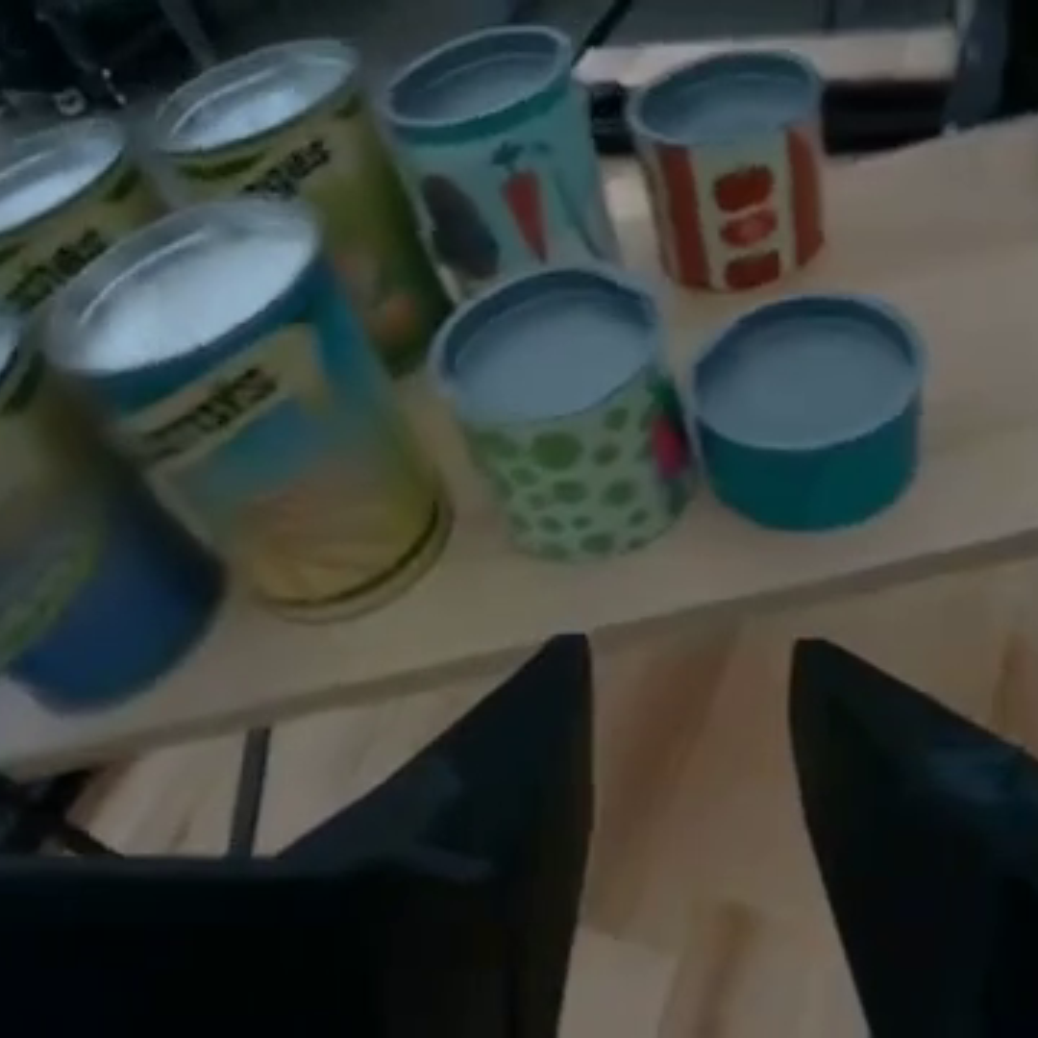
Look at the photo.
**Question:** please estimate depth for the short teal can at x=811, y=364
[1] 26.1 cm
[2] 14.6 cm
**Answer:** [1]

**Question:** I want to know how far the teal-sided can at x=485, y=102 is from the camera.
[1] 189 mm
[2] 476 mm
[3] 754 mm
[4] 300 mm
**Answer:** [4]

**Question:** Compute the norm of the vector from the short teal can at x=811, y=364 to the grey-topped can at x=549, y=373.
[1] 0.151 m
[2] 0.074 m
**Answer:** [2]

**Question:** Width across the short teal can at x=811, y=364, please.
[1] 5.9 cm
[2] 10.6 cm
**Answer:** [1]

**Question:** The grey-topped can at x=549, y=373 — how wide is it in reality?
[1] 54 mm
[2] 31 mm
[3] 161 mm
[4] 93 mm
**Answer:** [1]

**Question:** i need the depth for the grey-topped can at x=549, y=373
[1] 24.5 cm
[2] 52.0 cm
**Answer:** [1]

